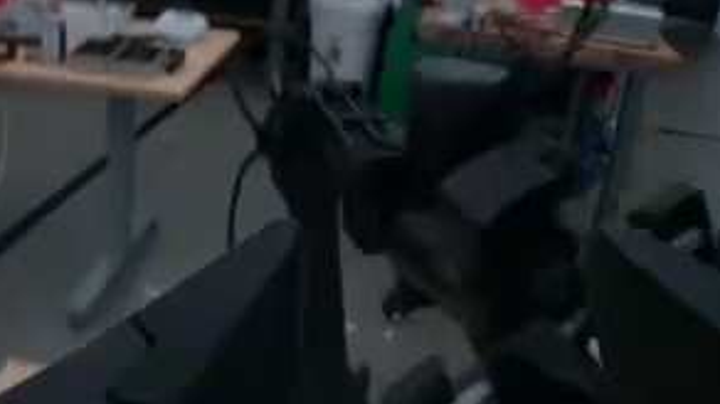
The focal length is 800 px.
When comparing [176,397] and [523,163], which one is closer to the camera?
[176,397]

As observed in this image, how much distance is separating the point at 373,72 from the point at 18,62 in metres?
2.674

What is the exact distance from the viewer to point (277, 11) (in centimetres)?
497.7

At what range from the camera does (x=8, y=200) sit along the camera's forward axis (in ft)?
11.123

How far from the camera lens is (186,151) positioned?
4.090 metres

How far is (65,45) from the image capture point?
97.27 inches

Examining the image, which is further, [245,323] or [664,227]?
[664,227]

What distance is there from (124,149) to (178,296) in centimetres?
284.2

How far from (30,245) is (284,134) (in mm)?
2704

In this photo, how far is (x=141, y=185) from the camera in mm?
3652

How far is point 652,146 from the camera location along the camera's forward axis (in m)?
4.425

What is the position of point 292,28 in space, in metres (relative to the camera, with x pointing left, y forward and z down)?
(0.431, 5.039, -1.113)

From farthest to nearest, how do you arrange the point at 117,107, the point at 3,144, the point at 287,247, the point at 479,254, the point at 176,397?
the point at 3,144, the point at 117,107, the point at 479,254, the point at 287,247, the point at 176,397

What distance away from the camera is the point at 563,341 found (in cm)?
36.1

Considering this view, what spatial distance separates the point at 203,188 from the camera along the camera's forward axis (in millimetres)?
3723

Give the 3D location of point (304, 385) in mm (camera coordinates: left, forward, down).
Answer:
(49, 728, 161)

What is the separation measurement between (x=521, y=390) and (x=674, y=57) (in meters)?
2.253

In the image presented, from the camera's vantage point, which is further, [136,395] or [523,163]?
[523,163]

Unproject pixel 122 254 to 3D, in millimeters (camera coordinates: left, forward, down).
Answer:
(850, 2917, 184)

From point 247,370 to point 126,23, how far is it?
2835 millimetres

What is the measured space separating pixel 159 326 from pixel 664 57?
2.499 m

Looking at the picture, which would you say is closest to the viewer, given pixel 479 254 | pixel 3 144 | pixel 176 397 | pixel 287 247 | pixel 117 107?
pixel 176 397

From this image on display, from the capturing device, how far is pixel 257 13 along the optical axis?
507.6cm
